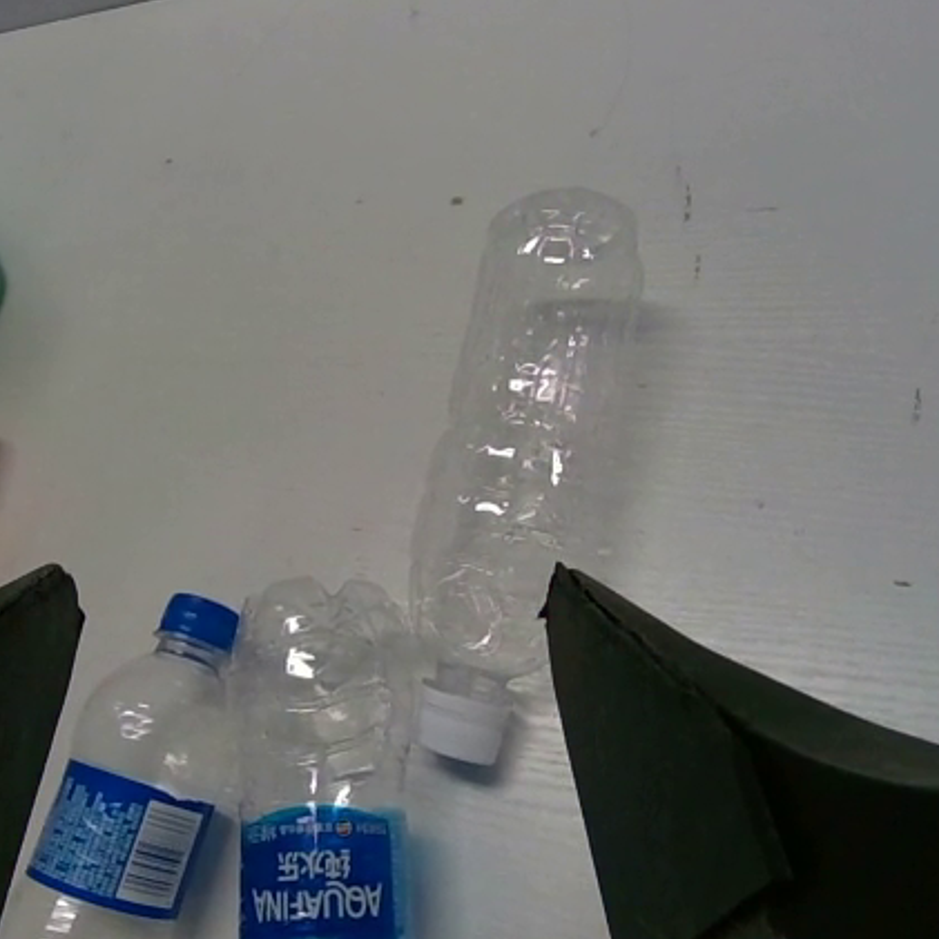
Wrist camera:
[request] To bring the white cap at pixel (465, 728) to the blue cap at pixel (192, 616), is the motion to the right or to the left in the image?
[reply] left
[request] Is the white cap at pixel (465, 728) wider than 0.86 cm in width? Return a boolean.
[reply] true
